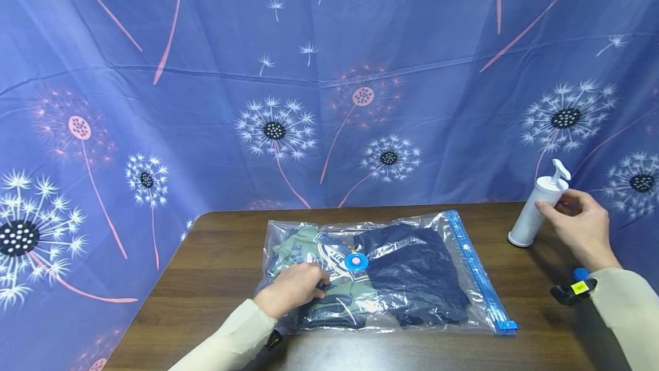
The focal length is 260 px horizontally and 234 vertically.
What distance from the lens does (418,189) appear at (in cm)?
72.3

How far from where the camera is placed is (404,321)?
48.9 centimetres

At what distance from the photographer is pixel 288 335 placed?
1.576 feet

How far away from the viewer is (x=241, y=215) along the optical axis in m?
0.799

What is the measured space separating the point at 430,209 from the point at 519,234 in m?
0.224

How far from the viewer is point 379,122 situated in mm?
576

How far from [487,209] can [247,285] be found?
2.118ft

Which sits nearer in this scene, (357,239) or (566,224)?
(566,224)

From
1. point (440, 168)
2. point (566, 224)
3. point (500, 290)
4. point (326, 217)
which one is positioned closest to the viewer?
point (566, 224)

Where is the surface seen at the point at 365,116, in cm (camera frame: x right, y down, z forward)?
(7.7, -16.3, 56.4)

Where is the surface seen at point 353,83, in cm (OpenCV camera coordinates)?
(4.6, -21.8, 51.1)

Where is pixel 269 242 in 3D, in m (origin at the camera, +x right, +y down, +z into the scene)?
(-0.149, 0.158, 0.656)

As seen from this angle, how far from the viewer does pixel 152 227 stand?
0.601m

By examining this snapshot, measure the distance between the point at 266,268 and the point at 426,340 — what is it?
13.96 inches

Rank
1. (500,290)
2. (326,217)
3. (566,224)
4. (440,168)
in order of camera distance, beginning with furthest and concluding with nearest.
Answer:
(326,217)
(440,168)
(500,290)
(566,224)

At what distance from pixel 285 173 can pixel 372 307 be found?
1.301 feet

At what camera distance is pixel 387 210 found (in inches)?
30.55

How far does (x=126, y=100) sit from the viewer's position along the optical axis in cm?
53.8

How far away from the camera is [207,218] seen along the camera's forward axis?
2.616ft

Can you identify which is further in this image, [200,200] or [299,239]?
[200,200]

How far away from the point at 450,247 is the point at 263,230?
1.562 feet

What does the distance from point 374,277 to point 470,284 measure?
190mm

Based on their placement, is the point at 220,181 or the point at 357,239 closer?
the point at 357,239
